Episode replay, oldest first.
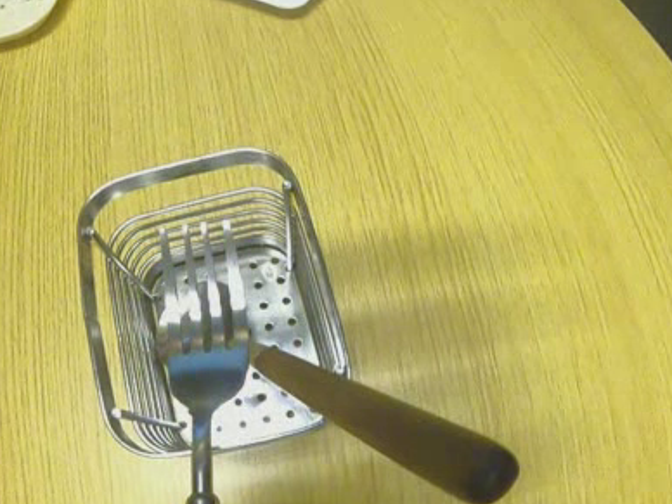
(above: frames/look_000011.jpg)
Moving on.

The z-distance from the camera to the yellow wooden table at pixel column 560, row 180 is 30.1 centimeters.
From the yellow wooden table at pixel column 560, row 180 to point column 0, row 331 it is 31.6 centimeters.
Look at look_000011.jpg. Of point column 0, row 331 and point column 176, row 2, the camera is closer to point column 0, row 331.
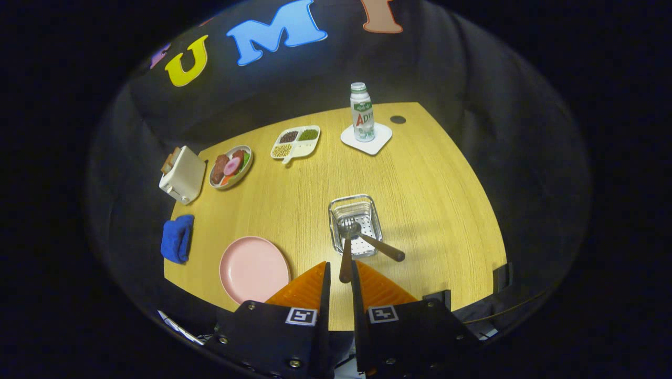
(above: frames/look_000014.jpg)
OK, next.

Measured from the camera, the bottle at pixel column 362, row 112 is 38.8 centimeters away.
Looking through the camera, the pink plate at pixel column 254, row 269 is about 31.8 centimeters away.
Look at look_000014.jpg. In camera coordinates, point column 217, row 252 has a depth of 35.9 centimeters.
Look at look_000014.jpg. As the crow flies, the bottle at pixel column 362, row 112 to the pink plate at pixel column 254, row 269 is 50.3 centimeters.
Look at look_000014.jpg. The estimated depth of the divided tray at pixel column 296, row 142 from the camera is 52.5 centimeters.
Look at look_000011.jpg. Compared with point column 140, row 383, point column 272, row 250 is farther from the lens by 5.9 centimeters.
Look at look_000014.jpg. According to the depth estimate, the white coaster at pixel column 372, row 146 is 45.9 centimeters from the camera.
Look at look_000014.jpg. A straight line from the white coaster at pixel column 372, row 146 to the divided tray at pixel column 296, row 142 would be 24.8 centimeters long.
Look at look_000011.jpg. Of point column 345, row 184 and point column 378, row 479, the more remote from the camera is point column 345, row 184.
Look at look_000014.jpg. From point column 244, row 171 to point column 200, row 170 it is 27.6 centimeters.
